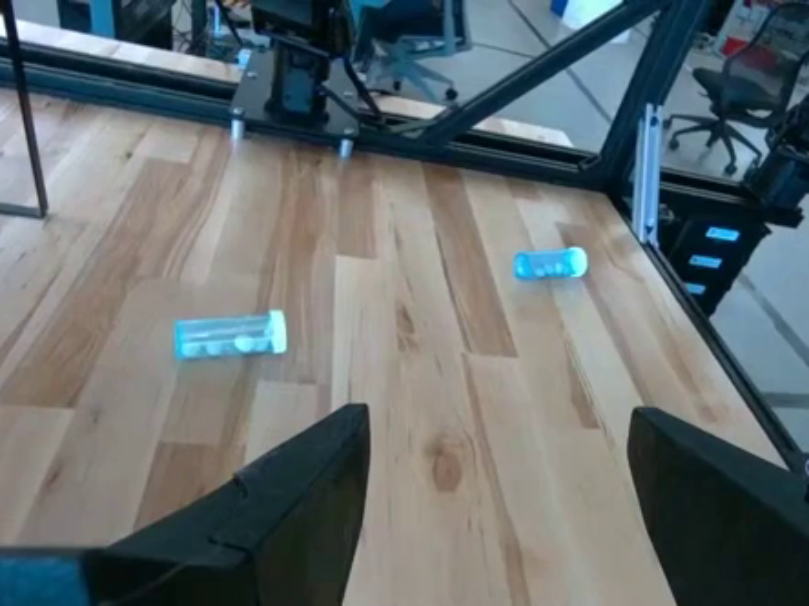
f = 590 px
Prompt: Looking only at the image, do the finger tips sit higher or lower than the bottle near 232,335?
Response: lower

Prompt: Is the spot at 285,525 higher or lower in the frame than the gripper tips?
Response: lower

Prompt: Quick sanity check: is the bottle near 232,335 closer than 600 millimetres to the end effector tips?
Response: yes

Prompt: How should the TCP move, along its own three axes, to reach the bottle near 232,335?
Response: left: 148 millimetres / down: 69 millimetres / forward: 238 millimetres

